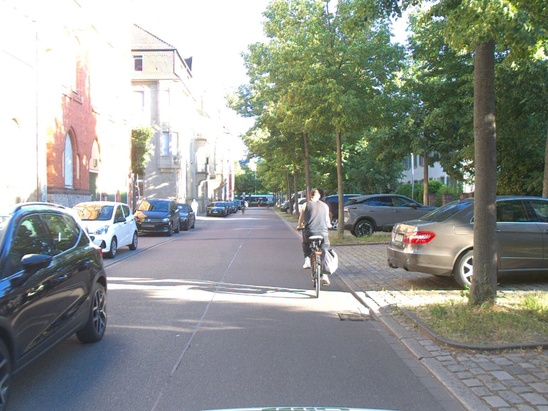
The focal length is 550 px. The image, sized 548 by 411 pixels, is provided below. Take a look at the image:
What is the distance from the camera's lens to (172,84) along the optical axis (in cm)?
4945

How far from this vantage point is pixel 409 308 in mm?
7495

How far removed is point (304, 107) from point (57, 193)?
973cm

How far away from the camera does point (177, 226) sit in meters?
26.6

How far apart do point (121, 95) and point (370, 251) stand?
67.2 feet

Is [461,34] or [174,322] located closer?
[461,34]

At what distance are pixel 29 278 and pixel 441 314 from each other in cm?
471

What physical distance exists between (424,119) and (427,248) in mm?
20935

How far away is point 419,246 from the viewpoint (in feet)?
30.0

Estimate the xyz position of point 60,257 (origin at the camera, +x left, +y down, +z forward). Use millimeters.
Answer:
(1840, 427, 4766)

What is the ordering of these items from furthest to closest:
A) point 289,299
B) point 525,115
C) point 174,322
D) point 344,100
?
point 525,115
point 344,100
point 289,299
point 174,322

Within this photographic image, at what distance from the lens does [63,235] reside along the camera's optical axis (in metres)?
5.46

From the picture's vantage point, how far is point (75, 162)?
22.8 m

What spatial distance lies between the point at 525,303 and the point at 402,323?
4.76ft

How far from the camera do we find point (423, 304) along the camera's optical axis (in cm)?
753

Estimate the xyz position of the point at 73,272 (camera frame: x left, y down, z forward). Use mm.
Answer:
(1925, 612, 5326)

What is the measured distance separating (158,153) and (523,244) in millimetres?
43435

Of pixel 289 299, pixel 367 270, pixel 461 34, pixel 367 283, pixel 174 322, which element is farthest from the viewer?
pixel 367 270

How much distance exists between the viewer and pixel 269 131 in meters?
30.2

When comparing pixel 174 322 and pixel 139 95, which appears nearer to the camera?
pixel 174 322

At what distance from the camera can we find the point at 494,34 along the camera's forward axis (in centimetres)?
512

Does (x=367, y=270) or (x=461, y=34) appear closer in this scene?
(x=461, y=34)

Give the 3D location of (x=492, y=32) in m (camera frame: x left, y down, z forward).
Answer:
(-1.90, -1.43, 4.78)
